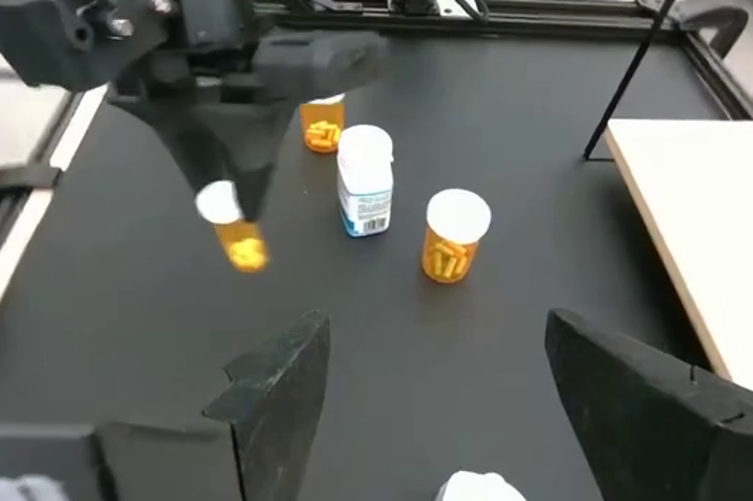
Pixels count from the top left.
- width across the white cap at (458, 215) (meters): 0.045
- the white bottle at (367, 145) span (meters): 0.090
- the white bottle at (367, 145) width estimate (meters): 0.041
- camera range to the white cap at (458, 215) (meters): 0.330
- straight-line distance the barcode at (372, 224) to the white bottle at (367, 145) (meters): 0.072
